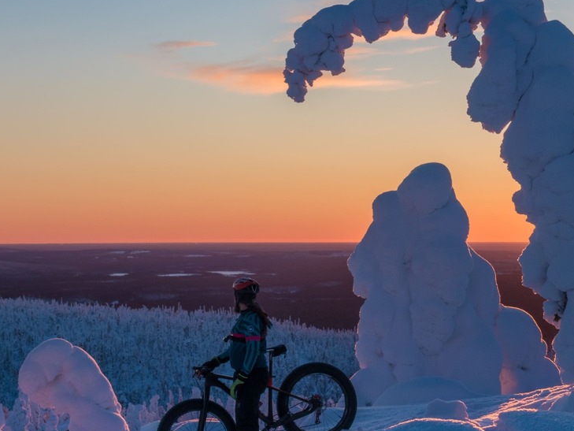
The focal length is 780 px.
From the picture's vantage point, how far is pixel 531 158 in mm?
10068

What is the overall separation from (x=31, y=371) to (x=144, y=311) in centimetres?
3724

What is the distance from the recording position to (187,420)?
315 inches

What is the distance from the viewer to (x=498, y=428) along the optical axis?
7.56 metres

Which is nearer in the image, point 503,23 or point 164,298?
point 503,23

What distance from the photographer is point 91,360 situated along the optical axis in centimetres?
1428

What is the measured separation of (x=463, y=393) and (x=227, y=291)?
68.0 metres

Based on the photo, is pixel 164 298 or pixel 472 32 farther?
pixel 164 298

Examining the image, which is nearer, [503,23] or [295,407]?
[295,407]

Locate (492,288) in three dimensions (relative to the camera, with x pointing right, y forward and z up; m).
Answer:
(3.68, 14.41, -1.32)

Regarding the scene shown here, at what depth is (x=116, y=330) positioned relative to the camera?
4388cm

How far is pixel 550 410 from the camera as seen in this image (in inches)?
363

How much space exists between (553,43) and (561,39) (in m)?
0.14

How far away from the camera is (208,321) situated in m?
47.7

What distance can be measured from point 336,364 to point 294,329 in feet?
33.4

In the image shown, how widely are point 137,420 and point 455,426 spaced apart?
629 inches

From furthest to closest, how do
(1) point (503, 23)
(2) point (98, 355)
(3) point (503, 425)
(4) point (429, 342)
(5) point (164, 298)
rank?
(5) point (164, 298)
(2) point (98, 355)
(4) point (429, 342)
(1) point (503, 23)
(3) point (503, 425)

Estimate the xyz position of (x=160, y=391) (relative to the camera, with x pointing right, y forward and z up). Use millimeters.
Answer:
(-5360, 32831, -7435)

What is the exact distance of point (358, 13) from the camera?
34.8 feet

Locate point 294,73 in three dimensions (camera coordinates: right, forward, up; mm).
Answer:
(92, 10691, 1920)

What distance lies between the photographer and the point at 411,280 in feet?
46.5

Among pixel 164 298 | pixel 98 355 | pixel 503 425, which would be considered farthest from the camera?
pixel 164 298

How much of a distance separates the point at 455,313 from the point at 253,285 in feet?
22.4
